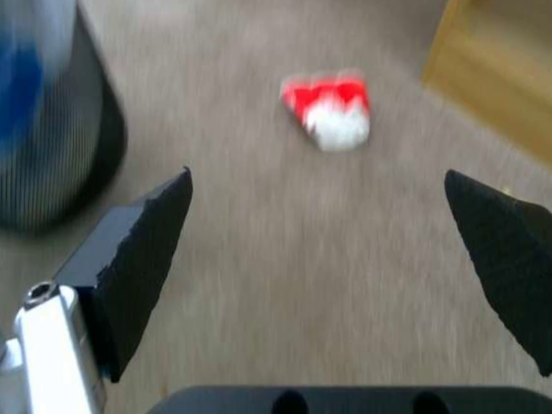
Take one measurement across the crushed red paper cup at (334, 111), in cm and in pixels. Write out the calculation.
Real size ≈ 13.9 cm
Opposite edges: (294, 115), (369, 108)
Size in the image = √((369 − 294)² + (115 − 108)²) = 75 px
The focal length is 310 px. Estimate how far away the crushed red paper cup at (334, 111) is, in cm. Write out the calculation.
Depth = focal length × real size ÷ size in the image = 310 × 13.9 ÷ 75 = 57.5 cm
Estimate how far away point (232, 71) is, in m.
0.647
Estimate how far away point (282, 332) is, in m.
0.395
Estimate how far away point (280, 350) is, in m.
0.383
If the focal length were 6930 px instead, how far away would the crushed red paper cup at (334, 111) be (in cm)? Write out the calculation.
Depth = focal length × real size ÷ size in the image = 6930 × 13.9 ÷ 75 = 1284.4 cm
